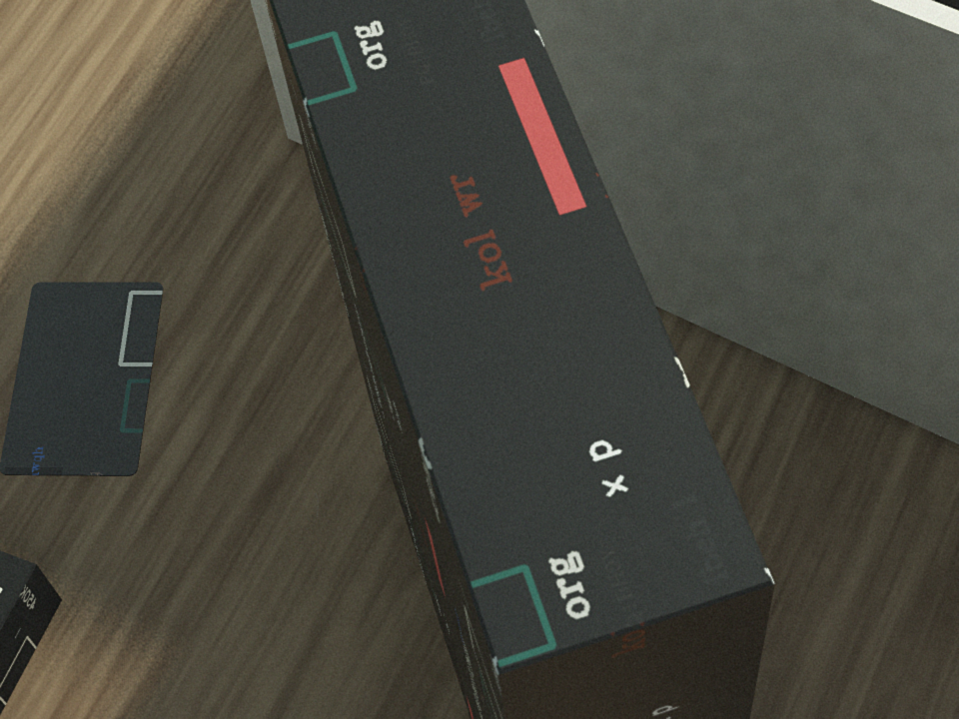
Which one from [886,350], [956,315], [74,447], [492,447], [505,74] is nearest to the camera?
[492,447]

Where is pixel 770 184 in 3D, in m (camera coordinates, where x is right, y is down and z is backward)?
(0.097, -0.058, -0.619)

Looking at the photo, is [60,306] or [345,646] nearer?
[345,646]

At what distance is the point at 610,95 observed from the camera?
2.055 feet

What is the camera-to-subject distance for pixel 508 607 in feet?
1.219

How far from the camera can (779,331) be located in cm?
69.5

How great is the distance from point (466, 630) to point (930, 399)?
28.4cm

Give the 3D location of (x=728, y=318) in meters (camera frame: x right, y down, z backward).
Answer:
(0.094, -0.016, -0.707)

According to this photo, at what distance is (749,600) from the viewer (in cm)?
37.4

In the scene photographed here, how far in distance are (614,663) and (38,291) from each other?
1.430ft

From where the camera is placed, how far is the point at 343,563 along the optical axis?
0.689m

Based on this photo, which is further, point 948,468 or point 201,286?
point 201,286

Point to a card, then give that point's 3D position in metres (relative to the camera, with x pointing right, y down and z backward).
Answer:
(83,379), at (-0.156, 0.008, -0.733)

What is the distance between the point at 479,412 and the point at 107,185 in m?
0.424

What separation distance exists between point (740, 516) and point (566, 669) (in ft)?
0.153

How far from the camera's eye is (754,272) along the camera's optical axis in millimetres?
670

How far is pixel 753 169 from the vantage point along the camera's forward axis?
61.7 cm

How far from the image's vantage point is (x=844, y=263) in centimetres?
63.4
